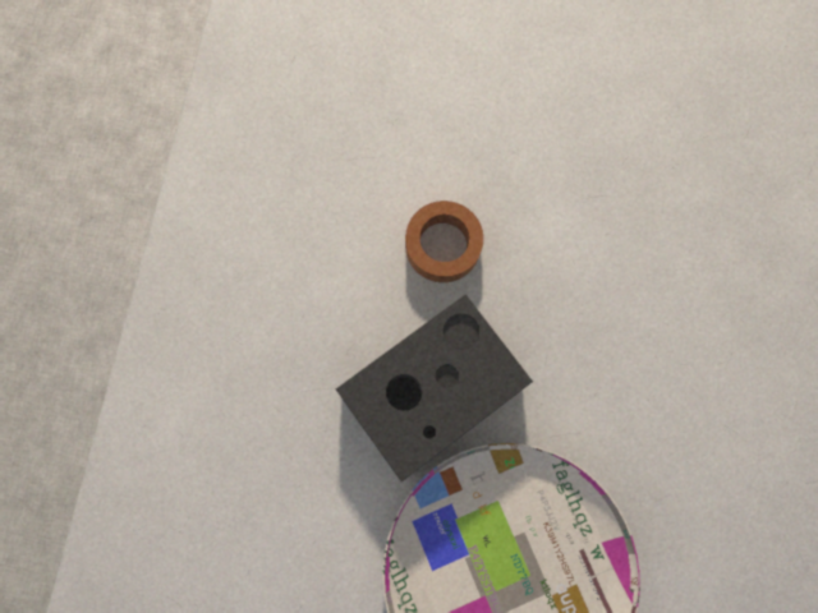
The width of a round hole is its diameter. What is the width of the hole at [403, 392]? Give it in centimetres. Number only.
2.1
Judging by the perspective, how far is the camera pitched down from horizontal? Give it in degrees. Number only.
79
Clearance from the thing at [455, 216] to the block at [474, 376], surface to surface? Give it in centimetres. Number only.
1.7
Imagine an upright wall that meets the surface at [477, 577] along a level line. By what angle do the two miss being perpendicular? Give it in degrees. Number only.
0
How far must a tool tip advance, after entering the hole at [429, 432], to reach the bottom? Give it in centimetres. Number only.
0.9
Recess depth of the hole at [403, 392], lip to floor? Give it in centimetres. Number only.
2.4
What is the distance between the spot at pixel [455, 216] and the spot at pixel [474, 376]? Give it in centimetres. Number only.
10.6
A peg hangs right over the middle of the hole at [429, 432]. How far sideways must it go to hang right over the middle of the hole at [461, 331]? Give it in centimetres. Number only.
6.2
